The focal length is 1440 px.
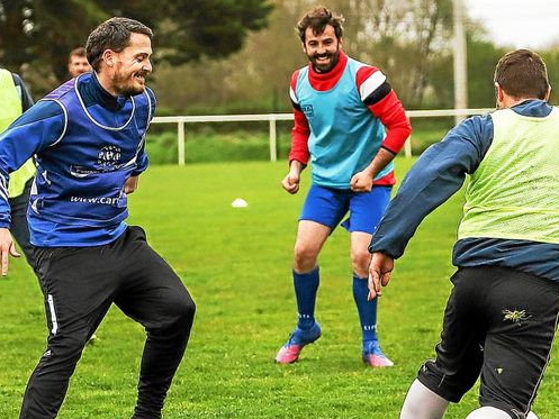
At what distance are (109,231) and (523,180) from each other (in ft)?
5.71

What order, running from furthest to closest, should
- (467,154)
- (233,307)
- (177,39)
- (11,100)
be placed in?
(177,39)
(233,307)
(11,100)
(467,154)

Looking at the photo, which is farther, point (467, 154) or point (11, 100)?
point (11, 100)

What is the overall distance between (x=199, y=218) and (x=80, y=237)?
12.9 meters

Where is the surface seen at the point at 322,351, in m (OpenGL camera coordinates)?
(0.26, -0.86, -8.80)

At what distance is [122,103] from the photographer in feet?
18.8

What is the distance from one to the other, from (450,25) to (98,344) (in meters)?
45.7

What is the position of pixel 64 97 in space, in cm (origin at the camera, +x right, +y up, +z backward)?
(-83, 44, -562)

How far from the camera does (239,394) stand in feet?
24.2

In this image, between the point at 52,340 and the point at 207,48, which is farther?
the point at 207,48

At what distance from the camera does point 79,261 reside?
5.70 meters

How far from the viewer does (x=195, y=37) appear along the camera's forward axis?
4187cm

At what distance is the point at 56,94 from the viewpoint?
18.7ft

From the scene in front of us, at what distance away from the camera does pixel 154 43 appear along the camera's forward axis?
40941 mm

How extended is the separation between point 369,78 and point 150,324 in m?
2.66

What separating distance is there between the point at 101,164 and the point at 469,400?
240cm

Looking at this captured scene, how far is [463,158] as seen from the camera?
16.0 ft

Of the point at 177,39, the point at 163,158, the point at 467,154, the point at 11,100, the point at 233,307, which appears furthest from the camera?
the point at 177,39

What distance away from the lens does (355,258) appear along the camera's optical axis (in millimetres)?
8259

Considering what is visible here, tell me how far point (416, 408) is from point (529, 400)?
45 centimetres

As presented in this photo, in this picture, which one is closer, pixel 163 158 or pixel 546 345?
pixel 546 345

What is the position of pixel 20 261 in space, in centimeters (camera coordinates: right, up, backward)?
(-254, -51, -1429)

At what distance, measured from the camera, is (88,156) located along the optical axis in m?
5.67
